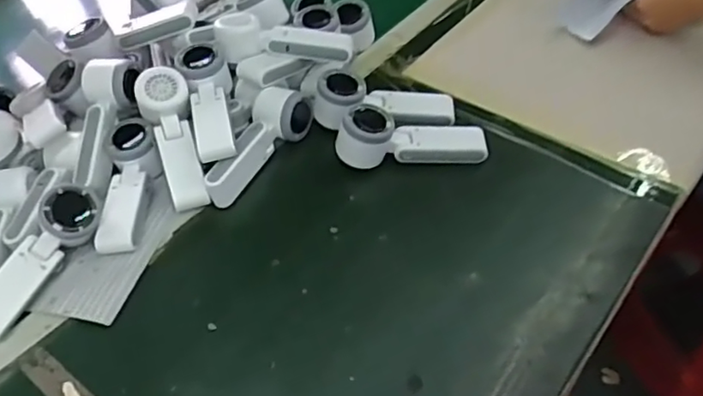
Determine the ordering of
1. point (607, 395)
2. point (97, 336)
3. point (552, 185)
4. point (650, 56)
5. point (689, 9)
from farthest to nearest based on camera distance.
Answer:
point (607, 395) > point (689, 9) > point (650, 56) > point (552, 185) > point (97, 336)

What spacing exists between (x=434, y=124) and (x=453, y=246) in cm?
17.2

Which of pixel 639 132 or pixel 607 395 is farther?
pixel 607 395

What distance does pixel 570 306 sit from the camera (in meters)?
0.558

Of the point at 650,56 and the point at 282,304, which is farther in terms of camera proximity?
the point at 650,56

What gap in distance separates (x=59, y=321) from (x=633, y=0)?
2.511ft

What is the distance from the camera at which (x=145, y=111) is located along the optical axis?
713 mm

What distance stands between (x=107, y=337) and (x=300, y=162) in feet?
0.917

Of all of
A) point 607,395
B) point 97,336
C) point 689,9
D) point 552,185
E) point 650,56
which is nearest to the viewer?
point 97,336

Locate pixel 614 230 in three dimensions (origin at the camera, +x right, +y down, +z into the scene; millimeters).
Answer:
(258, 32, 610)

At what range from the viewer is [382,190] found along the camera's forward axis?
68.4 cm

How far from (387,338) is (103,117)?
415 millimetres

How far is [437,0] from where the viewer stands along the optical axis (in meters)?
0.921

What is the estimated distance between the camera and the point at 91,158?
69.2cm

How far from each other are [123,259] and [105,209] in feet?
0.206

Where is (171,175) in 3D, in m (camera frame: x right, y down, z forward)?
(-0.196, -0.025, 0.678)

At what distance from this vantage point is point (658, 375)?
1144mm

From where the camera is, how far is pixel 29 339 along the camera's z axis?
57.9 cm

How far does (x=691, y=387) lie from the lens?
1091 mm

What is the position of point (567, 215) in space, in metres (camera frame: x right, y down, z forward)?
(0.221, 0.018, 0.635)

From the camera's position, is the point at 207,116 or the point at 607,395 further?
the point at 607,395

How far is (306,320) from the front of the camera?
0.579 meters

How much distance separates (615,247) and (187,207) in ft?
1.441
